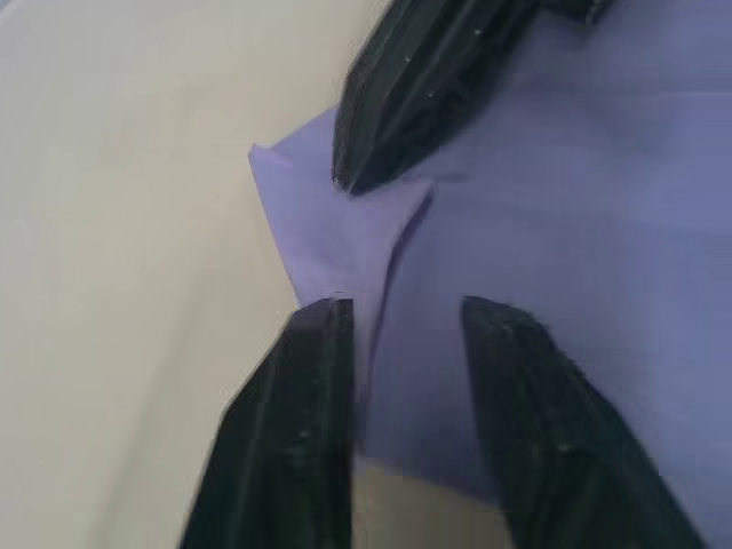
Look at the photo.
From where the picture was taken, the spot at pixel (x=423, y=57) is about 3.9 inches away.
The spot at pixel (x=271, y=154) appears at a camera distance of 5.4 inches.
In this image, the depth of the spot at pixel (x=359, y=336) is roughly 4.0 inches.
